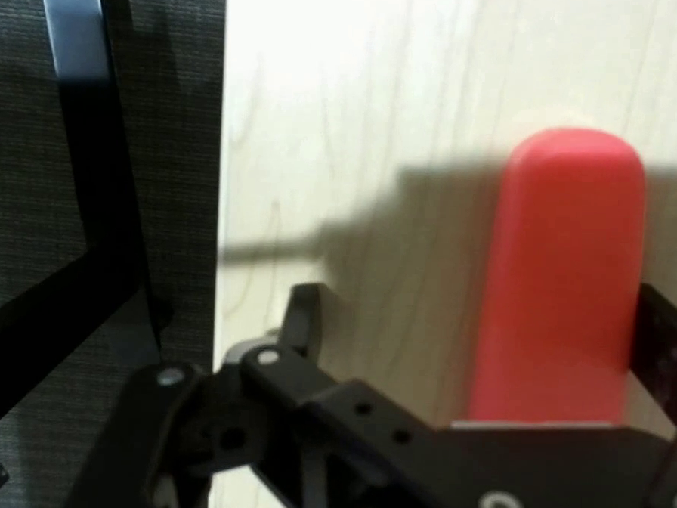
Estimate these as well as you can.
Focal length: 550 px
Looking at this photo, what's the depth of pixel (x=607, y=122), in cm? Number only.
14.3
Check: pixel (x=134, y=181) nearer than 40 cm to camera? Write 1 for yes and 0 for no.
0
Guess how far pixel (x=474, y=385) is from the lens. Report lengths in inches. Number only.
6.2
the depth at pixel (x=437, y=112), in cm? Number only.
14.6
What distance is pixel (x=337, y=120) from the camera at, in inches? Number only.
5.8
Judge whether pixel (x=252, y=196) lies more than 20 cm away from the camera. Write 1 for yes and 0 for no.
0
